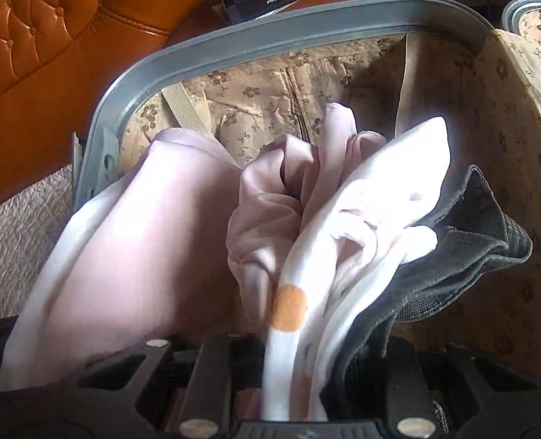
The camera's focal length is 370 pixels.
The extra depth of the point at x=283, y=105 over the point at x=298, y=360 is 28 cm.
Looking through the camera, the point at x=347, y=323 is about 9 cm away.
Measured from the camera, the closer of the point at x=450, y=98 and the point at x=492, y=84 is the point at x=492, y=84.
